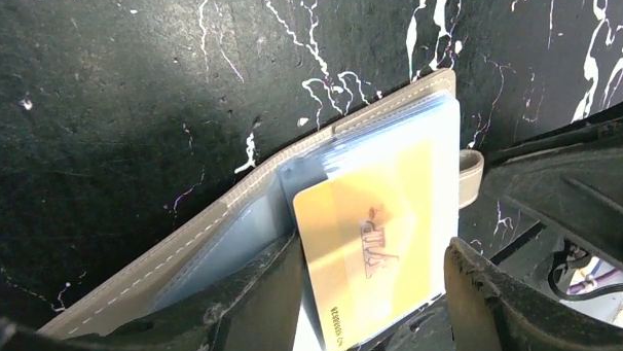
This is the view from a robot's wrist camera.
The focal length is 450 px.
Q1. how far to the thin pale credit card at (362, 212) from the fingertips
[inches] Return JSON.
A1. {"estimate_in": 0.4}

